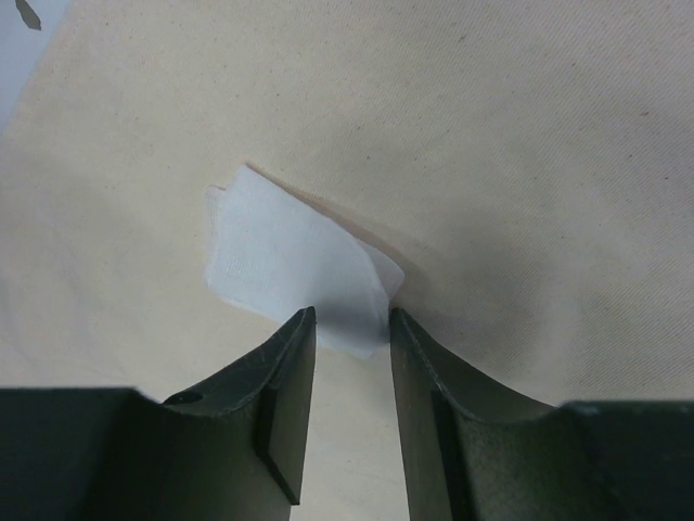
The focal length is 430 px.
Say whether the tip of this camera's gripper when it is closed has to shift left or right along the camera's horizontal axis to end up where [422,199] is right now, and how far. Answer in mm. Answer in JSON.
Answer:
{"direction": "right", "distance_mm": 21}

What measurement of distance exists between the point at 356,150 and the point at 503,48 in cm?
4.6

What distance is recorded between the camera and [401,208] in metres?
0.13

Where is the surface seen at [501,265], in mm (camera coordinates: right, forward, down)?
(43, 125, -1)

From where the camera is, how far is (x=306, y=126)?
0.412 feet

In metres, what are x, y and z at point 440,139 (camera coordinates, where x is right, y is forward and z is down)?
(0.023, 0.114, -0.034)

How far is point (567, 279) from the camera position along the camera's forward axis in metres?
0.12

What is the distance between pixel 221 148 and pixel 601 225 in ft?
0.38

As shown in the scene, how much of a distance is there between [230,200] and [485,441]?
123 millimetres

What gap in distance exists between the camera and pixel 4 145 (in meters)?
0.18

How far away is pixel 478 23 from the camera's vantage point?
0.323 feet

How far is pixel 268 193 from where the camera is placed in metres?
0.14

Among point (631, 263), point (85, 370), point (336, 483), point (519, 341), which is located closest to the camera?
point (631, 263)

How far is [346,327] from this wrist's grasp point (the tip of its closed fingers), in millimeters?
9

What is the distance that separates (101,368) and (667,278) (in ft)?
0.86

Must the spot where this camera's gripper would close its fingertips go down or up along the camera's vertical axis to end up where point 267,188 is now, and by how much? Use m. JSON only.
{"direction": "up", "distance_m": 0.044}

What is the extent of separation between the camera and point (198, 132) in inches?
5.51

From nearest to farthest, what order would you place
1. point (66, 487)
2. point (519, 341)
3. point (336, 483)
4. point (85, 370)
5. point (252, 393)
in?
1. point (66, 487)
2. point (252, 393)
3. point (519, 341)
4. point (336, 483)
5. point (85, 370)

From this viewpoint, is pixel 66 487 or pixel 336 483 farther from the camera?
pixel 336 483

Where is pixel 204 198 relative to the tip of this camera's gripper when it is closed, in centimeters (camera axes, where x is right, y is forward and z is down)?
(-5.3, 0.3, -4.3)

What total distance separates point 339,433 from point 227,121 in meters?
0.14

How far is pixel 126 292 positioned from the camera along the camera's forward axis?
0.19 meters

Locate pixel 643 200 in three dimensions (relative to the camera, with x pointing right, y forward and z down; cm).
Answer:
(7.1, 10.3, -1.6)

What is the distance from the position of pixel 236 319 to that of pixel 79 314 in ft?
0.33

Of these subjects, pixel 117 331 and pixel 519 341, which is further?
pixel 117 331

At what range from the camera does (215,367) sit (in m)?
0.20

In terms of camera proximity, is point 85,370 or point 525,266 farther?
point 85,370
